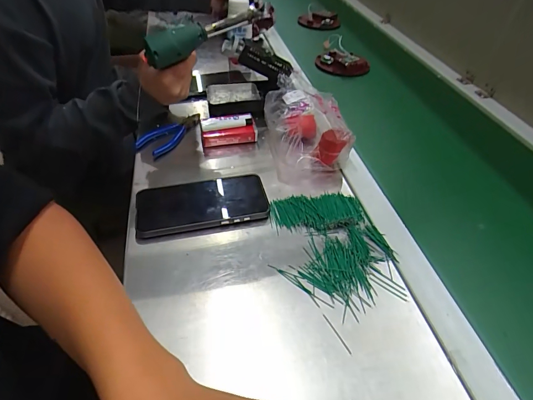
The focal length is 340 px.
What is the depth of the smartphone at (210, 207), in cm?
44.1
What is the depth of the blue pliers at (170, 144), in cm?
56.0
